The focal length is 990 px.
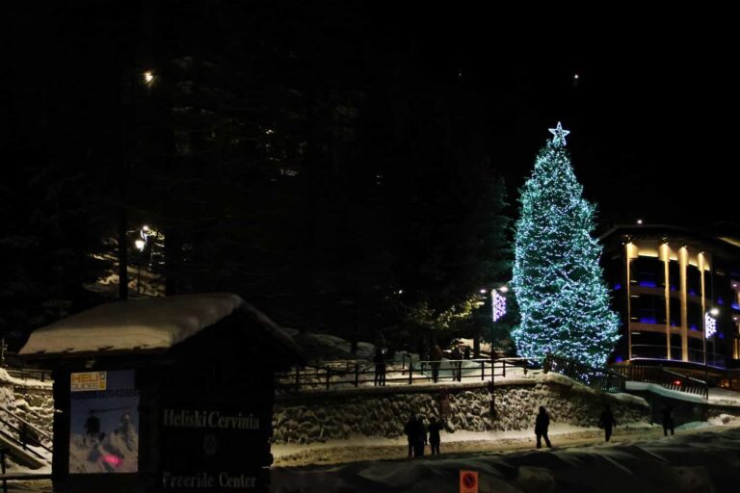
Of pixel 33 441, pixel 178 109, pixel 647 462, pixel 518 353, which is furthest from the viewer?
pixel 518 353

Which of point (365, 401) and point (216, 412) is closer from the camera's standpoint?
point (216, 412)

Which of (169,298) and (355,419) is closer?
(169,298)

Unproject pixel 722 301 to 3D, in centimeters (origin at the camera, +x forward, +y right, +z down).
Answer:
(7788, 2765, 435)

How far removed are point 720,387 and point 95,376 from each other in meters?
60.1

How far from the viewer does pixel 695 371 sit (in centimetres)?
6950

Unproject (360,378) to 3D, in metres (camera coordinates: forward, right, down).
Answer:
(39.59, -0.37, 5.29)

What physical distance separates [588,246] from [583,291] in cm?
279

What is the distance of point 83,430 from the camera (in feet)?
47.9

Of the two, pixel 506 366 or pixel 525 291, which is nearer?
pixel 506 366

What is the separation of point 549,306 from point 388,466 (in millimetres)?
34210

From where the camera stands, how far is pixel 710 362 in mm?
72875

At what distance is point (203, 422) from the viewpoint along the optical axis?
14.6 meters

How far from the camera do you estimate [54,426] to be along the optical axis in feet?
49.0

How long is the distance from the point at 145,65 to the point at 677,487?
850 inches

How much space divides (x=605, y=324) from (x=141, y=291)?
2677 centimetres

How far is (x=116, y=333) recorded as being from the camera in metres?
14.2

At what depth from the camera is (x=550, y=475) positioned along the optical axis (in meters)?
18.5

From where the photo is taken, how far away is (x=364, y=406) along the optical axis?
35.8 meters

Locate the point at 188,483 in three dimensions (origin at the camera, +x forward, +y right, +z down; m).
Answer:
(14.44, -2.64, 3.46)

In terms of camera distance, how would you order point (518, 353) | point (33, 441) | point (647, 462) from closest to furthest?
point (647, 462)
point (33, 441)
point (518, 353)

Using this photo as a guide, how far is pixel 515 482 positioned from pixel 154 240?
24.3m

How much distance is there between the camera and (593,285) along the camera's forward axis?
169 ft
